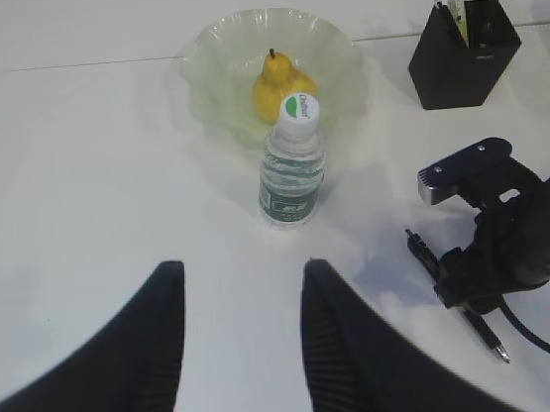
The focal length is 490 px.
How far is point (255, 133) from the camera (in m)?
0.578
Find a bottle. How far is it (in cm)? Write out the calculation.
Pixel: (290, 173)
Edge pixels: (264, 157), (324, 163)
Apparent size = sqrt((324 - 264)^2 + (163 - 157)^2) = 60 px
True size: about 5.2 cm
Distance from the camera = focal length * true size / apparent size = 490 * 5.2 / 60 = 42.5 cm
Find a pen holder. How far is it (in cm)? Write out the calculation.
Pixel: (454, 74)
Edge pixels: (420, 38), (501, 72)
Apparent size = sqrt((501 - 420)^2 + (72 - 38)^2) = 88 px
True size: about 9.8 cm
Distance from the camera = focal length * true size / apparent size = 490 * 9.8 / 88 = 54.6 cm
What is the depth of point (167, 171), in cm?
55.7
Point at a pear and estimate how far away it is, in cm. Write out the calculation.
Pixel: (279, 79)
Edge pixels: (256, 112), (295, 69)
Apparent size = sqrt((295 - 256)^2 + (112 - 69)^2) = 58 px
True size: about 6.8 cm
Distance from the camera = focal length * true size / apparent size = 490 * 6.8 / 58 = 57.4 cm
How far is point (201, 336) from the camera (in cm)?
45.9
